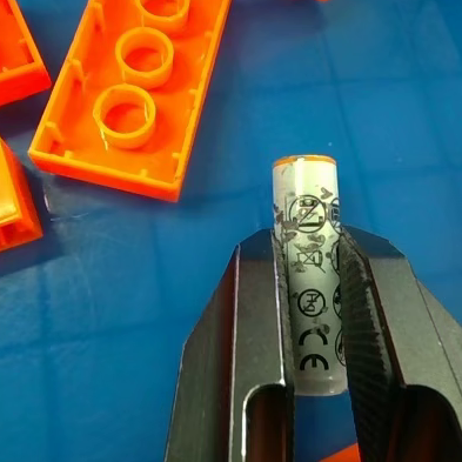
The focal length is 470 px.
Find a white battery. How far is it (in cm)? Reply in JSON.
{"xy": [305, 180], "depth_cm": 9.8}
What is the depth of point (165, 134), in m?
0.107
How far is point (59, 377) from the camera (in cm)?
9.7
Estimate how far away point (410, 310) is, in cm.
6.9
